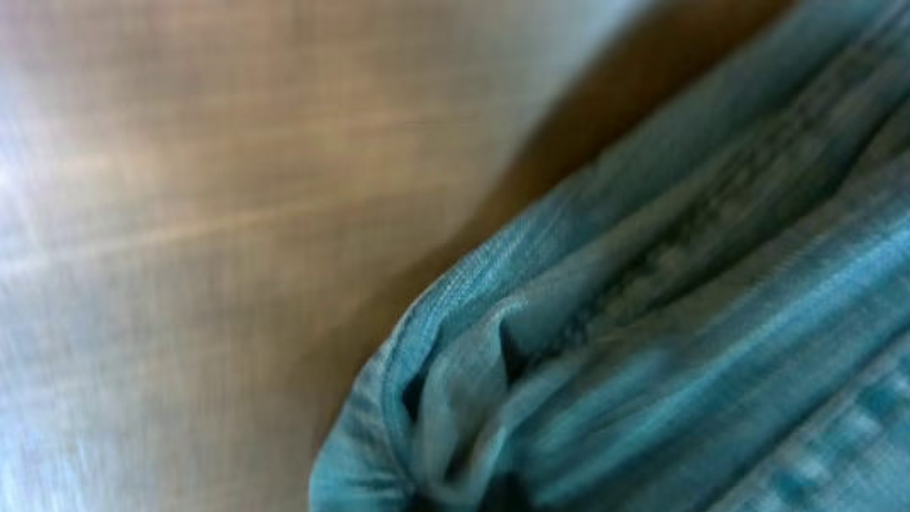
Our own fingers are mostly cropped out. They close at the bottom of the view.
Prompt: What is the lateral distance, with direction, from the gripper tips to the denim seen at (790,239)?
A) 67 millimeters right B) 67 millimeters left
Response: A

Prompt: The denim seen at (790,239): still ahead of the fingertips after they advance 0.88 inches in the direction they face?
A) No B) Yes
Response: B

